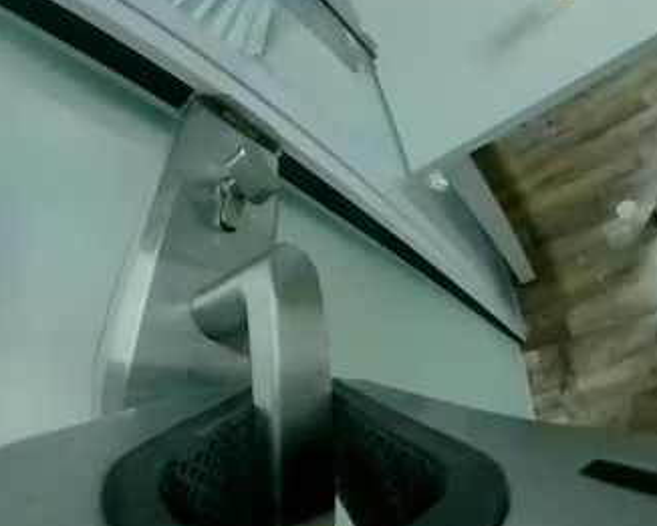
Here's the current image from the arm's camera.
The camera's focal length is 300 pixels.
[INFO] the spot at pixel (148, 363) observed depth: 109 mm.
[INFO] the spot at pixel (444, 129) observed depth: 419 mm.
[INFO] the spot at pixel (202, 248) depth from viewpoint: 128 mm.
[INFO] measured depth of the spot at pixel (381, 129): 449 mm.
